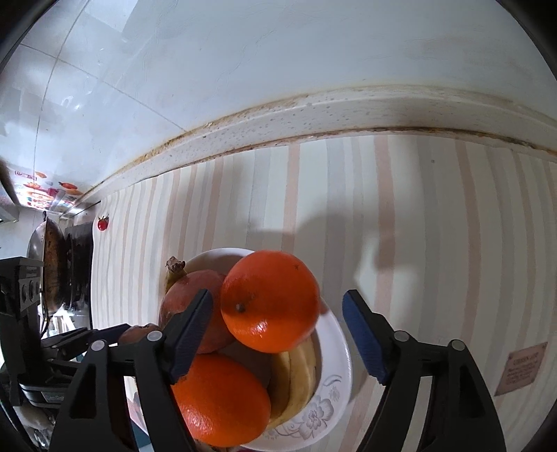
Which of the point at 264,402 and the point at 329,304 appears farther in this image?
the point at 329,304

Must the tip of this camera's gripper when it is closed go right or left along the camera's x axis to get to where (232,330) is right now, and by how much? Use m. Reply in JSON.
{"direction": "left", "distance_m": 0.027}

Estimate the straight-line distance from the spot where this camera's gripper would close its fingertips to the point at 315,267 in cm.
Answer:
5.8

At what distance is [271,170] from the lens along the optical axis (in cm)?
21.0

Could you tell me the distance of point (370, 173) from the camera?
0.17m

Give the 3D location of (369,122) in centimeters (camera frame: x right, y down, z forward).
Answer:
(8.5, -10.4, 16.4)

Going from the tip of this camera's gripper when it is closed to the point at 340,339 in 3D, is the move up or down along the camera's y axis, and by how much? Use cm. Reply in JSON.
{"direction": "down", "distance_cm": 3.4}

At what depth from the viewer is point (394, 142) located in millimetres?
160

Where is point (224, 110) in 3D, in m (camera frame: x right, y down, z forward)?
(-0.052, -0.124, 0.182)

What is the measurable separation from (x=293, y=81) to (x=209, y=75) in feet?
0.23

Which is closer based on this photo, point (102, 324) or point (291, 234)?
point (291, 234)

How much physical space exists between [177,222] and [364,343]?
0.26m

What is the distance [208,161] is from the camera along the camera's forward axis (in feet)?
0.83

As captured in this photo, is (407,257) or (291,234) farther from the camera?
(291,234)

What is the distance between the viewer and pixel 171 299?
0.14 m

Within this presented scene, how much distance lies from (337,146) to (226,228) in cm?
13.9

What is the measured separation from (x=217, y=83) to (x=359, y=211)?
162 millimetres

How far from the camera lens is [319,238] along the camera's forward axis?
0.589 ft

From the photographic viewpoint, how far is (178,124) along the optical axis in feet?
0.66

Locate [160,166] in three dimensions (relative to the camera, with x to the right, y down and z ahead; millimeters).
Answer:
(-172, -104, 274)

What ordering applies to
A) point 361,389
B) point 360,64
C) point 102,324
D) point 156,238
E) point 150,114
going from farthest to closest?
point 102,324 → point 156,238 → point 150,114 → point 361,389 → point 360,64

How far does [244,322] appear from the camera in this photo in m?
0.11

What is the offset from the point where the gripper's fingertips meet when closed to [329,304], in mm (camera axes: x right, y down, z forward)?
(42, 19, 38)

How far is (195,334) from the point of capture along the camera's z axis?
0.09 m

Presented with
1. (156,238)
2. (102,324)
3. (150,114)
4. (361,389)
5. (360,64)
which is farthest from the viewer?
(102,324)

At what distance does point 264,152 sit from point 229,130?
0.04m

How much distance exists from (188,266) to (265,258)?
109 millimetres
